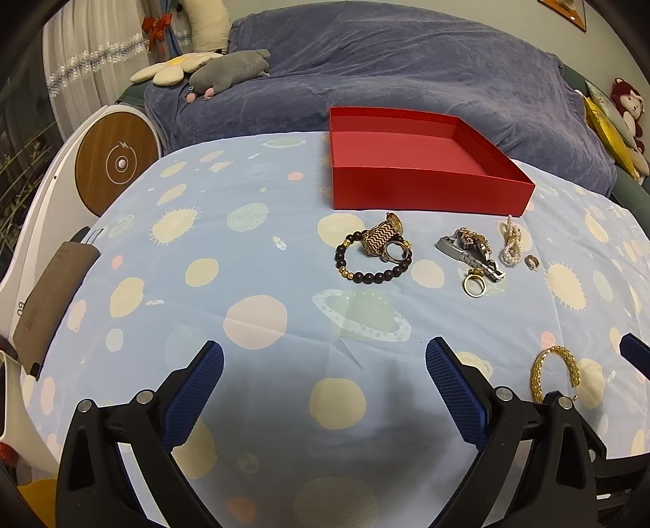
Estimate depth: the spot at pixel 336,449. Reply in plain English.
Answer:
The spot at pixel 336,449 lies at roughly 12.1 centimetres from the camera.
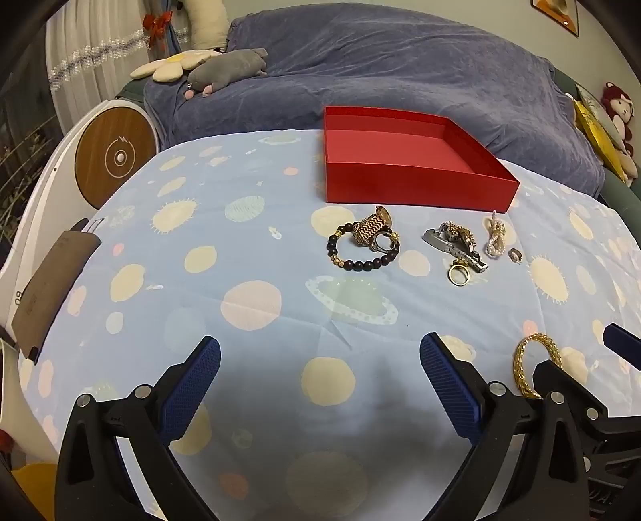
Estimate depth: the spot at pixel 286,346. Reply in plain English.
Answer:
The spot at pixel 286,346 lies at roughly 16.5 centimetres from the camera.
